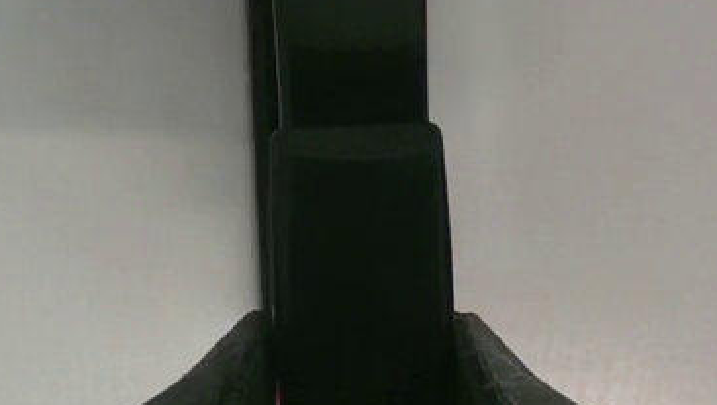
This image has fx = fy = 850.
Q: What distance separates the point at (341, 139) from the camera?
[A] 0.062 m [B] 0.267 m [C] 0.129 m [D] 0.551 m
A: C
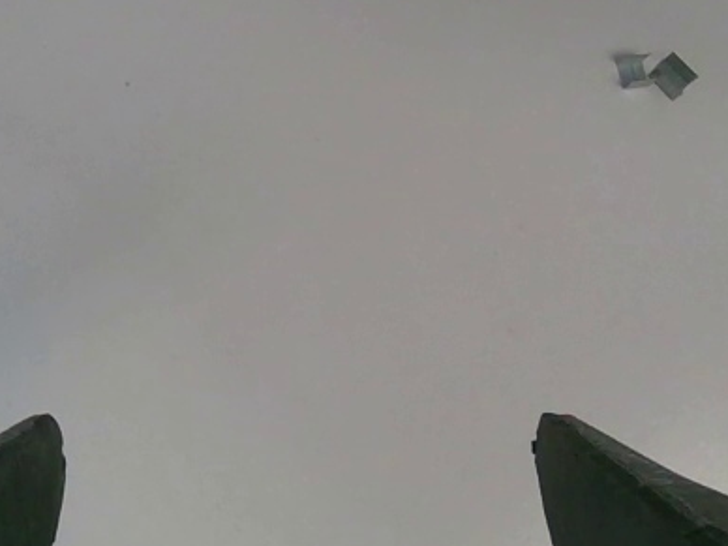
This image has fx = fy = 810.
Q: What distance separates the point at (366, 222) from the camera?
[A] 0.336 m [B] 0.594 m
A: A
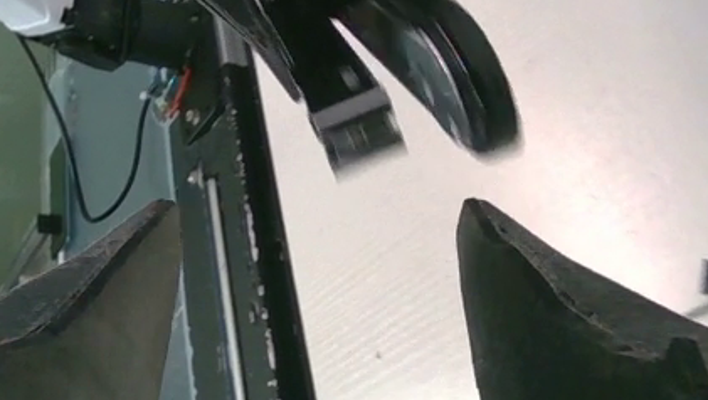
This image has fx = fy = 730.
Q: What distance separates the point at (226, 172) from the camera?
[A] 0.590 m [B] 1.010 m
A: A
